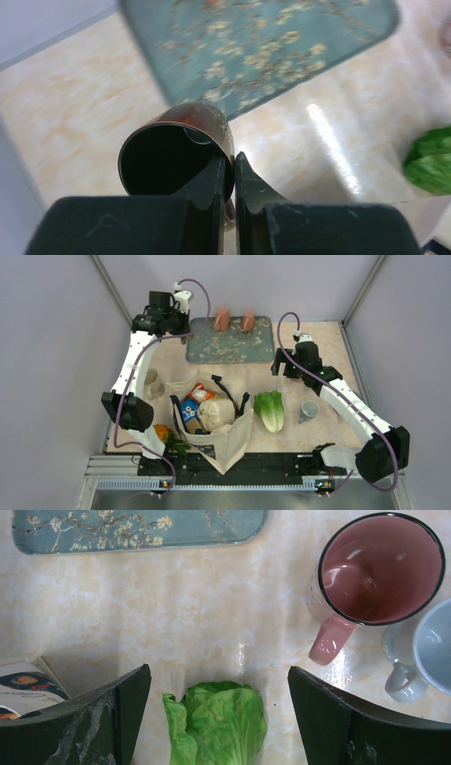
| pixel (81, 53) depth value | 42.7cm |
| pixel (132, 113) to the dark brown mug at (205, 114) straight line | 32.6cm |
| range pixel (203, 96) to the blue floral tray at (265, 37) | 15.7cm |
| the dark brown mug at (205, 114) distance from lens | 14.4cm |
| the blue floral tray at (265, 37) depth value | 41.9cm |
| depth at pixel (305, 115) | 42.4cm |
